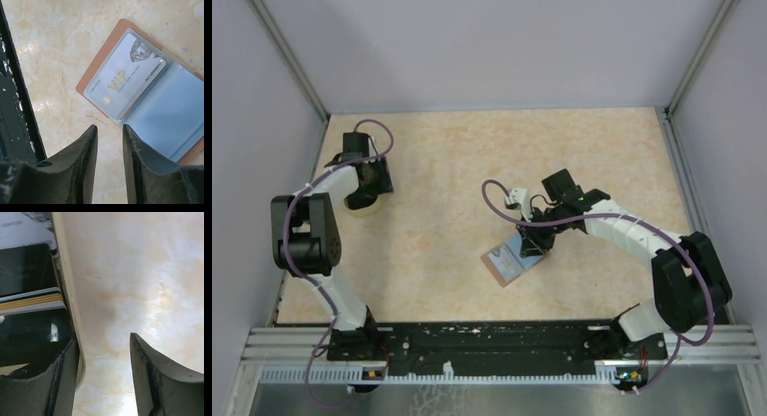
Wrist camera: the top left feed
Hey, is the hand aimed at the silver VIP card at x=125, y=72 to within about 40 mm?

Yes.

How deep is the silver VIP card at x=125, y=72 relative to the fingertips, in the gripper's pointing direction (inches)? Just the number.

3.1

